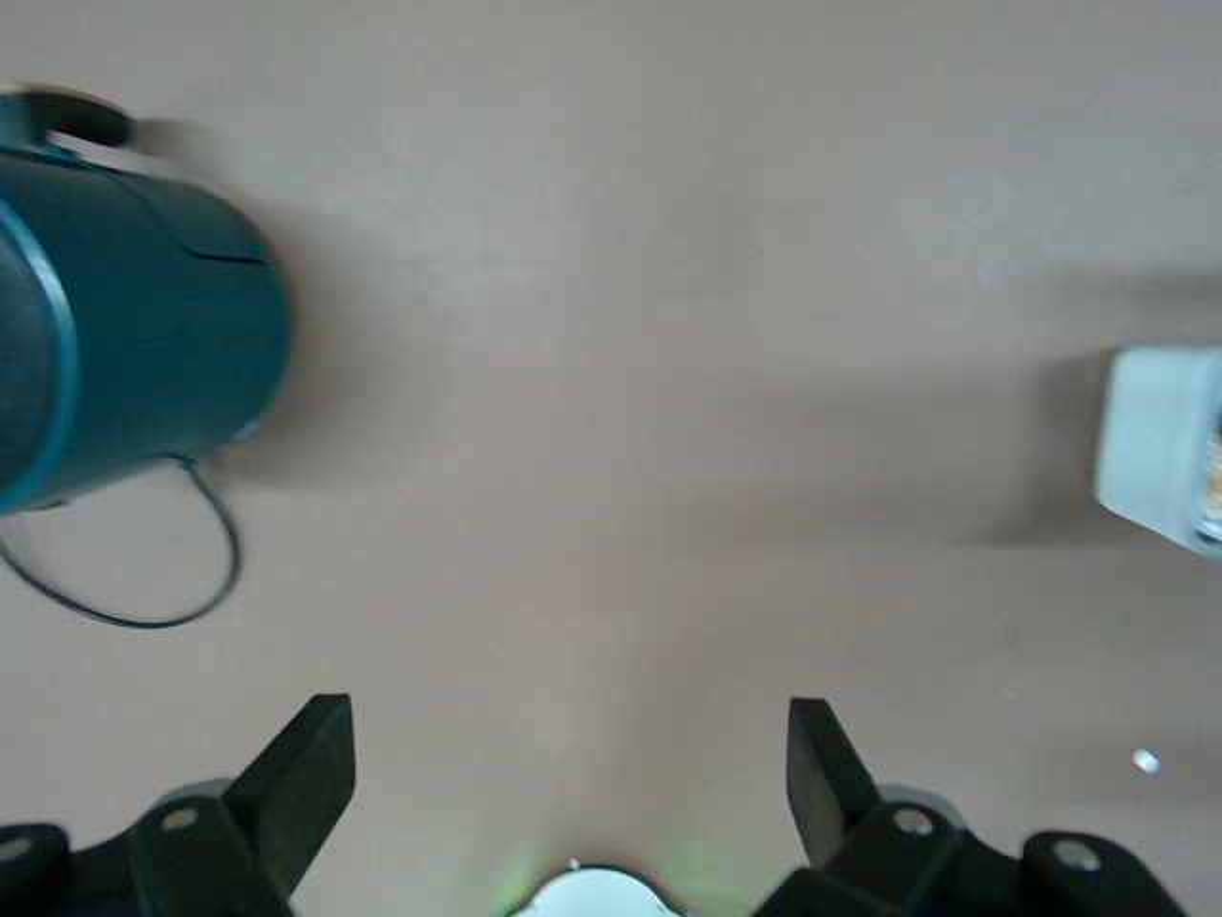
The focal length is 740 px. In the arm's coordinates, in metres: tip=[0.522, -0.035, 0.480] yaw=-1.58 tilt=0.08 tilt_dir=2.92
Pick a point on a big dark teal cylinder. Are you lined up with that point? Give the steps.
Big dark teal cylinder: at (155, 339)
Going straight down, the gripper lands at: (614, 447)
Gap right in the picture ≈ -0.279 m
Gap up in the picture ≈ 0.098 m
Picture right, in the arm's axes = (cos(yaw), sin(yaw)) = (cos(-1.58), sin(-1.58)) = (-0.009, -1.000)
Picture up, in the arm's axes = (-sin(yaw), cos(yaw)) = (1.000, -0.009)
Move = gap right × picture right + gap up × picture up = -0.279 × (-0.009, -1.000) + 0.098 × (1.000, -0.009) = (0.101, 0.278) m
Goal = tip + move = (0.522, -0.035) + (0.101, 0.278) = (0.623, 0.243) m
Length of the move = √(0.101² + 0.278²) = 0.296 m
Lined up (within 0.02 m)? 0.296 ≥ 0.02, so no
